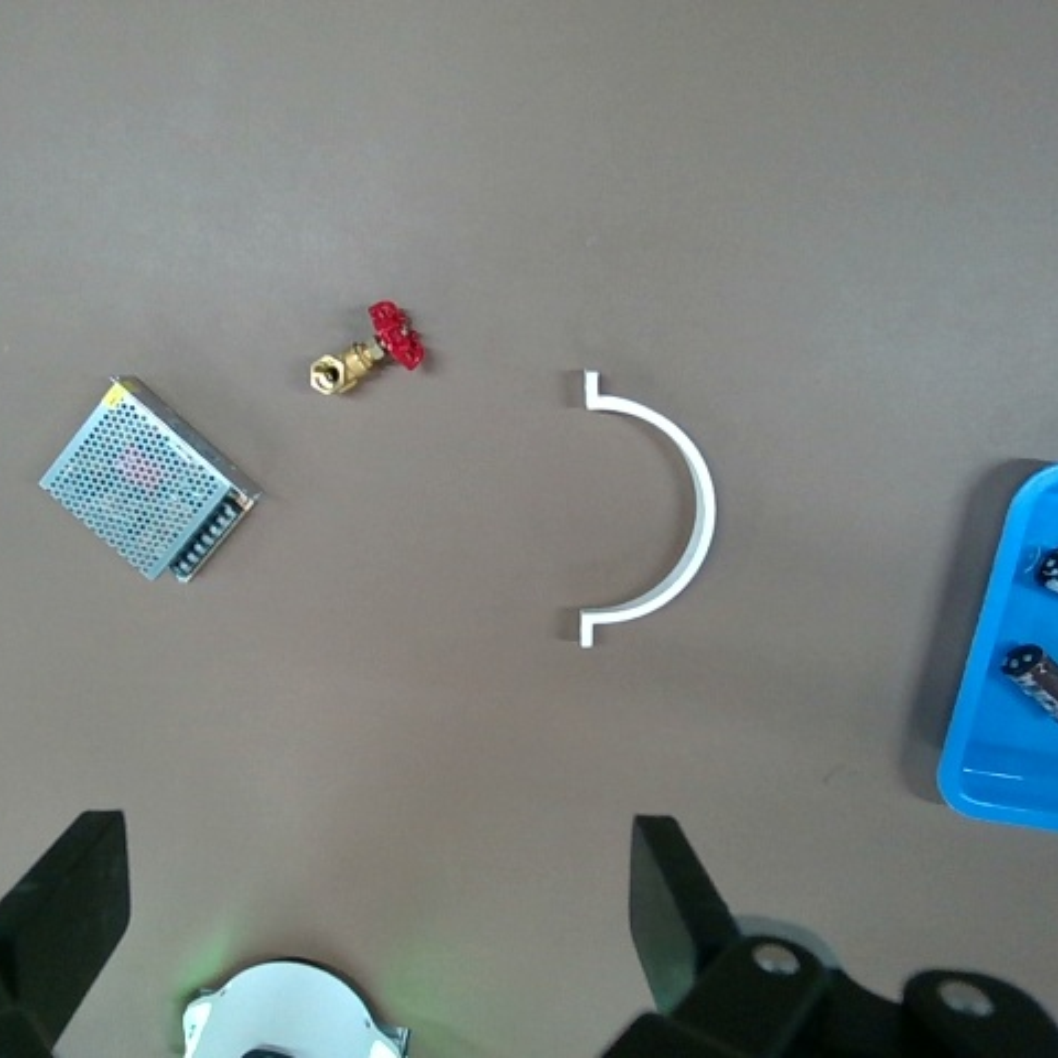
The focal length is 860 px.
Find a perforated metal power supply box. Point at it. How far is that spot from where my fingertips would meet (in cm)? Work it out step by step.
Where the fingertips would meet: at (378, 861), depth ~ 16.4 cm
Perforated metal power supply box: at (139, 474), depth ~ 61.8 cm
Forward = object depth - fingertip depth = 61.8 - 16.4 = 45.4 cm
Right of the fingertips ~ -20.2 cm
Down from the fingertips ~ -10.8 cm
Straight-line distance = sqrt(forward**2 + right**2 + down**2) = sqrt(45.4**2 + (-20.2)**2 + (-10.8)**2) = 50.9 cm
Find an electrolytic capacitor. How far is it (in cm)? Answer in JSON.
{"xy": [1039, 677], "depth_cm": 59.5}
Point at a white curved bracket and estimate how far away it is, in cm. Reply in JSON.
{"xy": [609, 616], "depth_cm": 61.6}
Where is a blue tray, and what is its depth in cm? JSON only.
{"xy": [1015, 765], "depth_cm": 63.8}
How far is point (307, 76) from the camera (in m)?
0.58
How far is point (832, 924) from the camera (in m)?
0.68
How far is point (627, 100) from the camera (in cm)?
56.7
